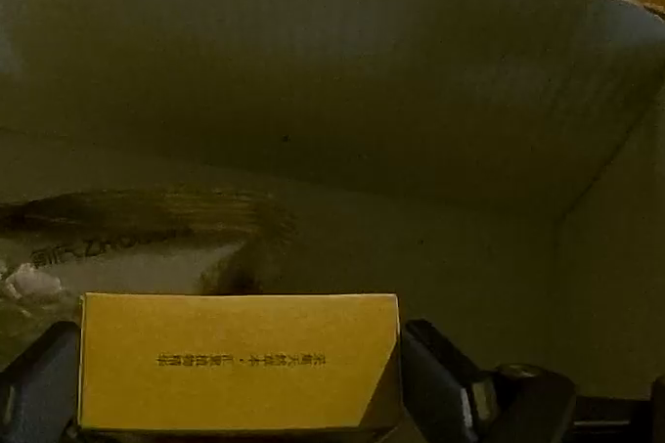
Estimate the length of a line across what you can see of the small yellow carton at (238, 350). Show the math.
True span ≈ 2.3 cm
Opposite edges: (238, 435), (239, 296)
Span in the image = √((239 − 238)² + (435 − 296)²) = 139 px
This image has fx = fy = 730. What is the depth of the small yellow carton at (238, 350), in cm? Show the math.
Depth = focal length × true span / span in the image = 730 × 2.3 / 139 = 12.1 cm
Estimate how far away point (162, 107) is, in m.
0.217
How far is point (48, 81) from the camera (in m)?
0.218
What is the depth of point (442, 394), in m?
0.100
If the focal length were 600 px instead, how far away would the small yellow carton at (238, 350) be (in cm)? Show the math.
Depth = focal length × true span / span in the image = 600 × 2.3 / 139 = 9.9 cm
